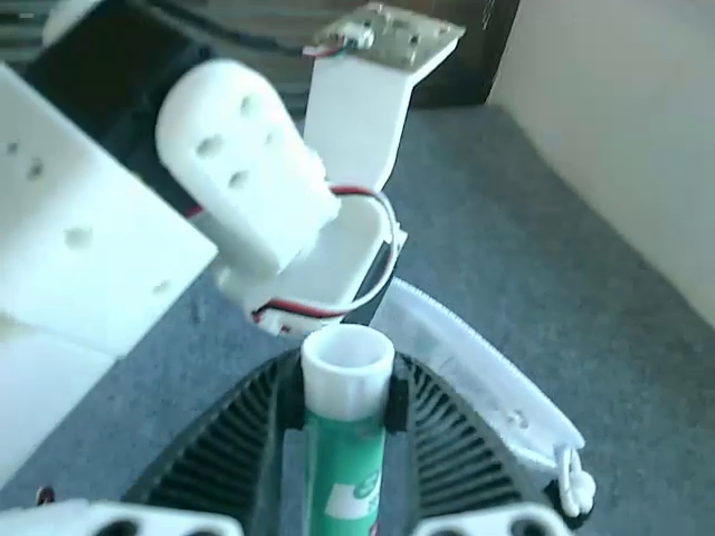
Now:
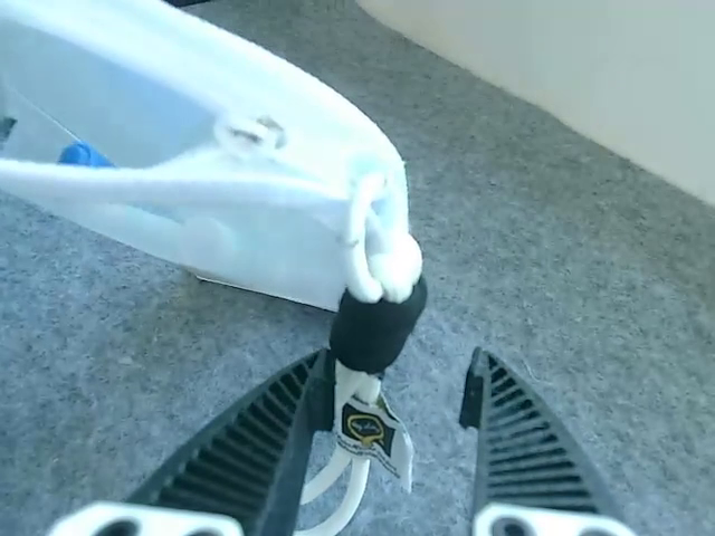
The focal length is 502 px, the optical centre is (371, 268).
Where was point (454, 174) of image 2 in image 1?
[580, 332]
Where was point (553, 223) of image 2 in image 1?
[657, 403]
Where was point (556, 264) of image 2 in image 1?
[649, 442]
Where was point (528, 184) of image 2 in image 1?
[643, 359]
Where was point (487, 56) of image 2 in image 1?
[634, 223]
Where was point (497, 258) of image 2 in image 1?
[600, 422]
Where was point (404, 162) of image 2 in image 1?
[541, 309]
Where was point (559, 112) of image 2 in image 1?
[687, 292]
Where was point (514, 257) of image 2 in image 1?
[615, 425]
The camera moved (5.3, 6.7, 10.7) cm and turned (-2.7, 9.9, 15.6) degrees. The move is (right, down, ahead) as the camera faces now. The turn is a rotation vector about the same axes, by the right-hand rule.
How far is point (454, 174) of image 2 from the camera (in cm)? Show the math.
Same point in image 1: (580, 332)
Lens distortion: small
Without the rotation = (580, 332) rotated by (2.7, -9.9, -15.6) degrees = (490, 262)
Parallax in y = 262 - 174 = 88 px
Pixels from centre = 262 - 268 = -6 px
Depth = (focal length * move down - pixels from centre * move ahead) / parallax = (502 * 6.7 - (-6) * 10.7) / 88 = (3363.4 - (-64.2)) / 88 = 3427.6 / 88 = 38.9 cm
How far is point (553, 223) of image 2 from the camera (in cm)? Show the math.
Same point in image 1: (657, 403)
Lens distortion: small
Without the rotation = (657, 403) rotated by (2.7, -9.9, -15.6) degrees = (570, 305)
Parallax in y = 305 - 223 = 82 px
Pixels from centre = 305 - 268 = 37 px
Depth = (focal length * move down - pixels from centre * move ahead) / parallax = (502 * 6.7 - 37 * 10.7) / 82 = (3363.4 - 395.9) / 82 = 2967.5 / 82 = 36.2 cm
